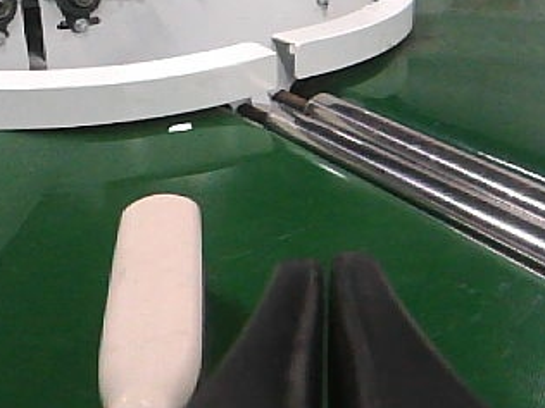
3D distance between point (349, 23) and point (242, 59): 14 centimetres
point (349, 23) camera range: 76 centimetres
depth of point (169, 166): 59 centimetres
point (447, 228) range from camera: 51 centimetres
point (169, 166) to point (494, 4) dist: 55 centimetres
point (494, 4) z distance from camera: 98 centimetres
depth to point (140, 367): 30 centimetres
